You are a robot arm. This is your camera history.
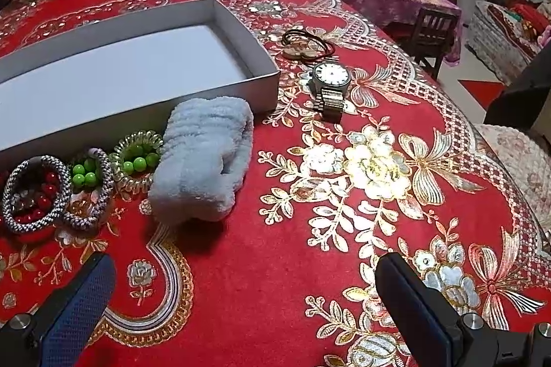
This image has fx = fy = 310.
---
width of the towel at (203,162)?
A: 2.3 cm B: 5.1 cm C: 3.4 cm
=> B
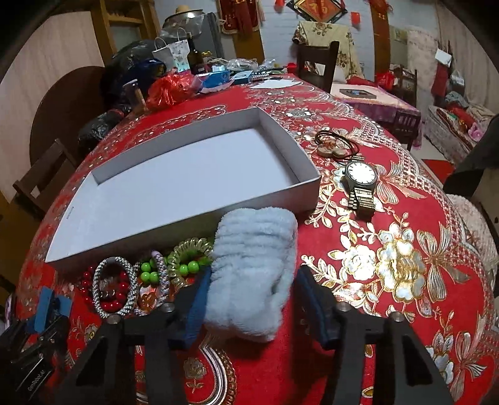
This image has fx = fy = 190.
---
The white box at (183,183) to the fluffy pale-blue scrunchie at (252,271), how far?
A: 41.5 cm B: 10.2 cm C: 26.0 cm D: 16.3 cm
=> D
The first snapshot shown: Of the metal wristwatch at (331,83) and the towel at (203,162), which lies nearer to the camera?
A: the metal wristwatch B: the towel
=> B
